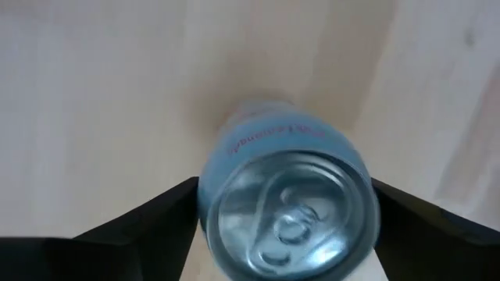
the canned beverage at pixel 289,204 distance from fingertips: 3.2 cm
